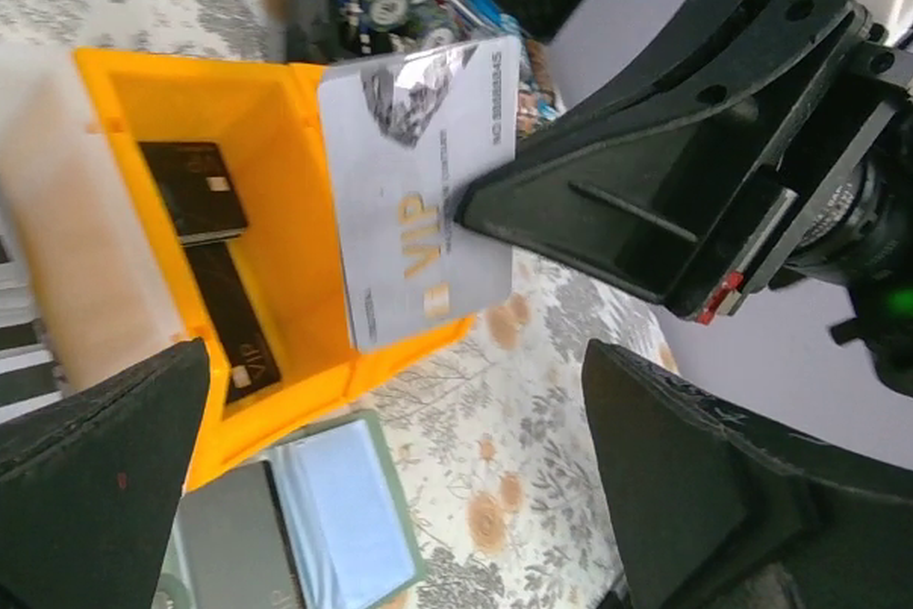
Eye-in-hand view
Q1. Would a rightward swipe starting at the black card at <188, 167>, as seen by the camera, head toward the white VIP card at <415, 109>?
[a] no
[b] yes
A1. [b] yes

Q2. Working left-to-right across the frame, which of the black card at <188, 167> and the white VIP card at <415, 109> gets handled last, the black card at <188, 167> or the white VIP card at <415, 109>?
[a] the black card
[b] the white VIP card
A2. [b] the white VIP card

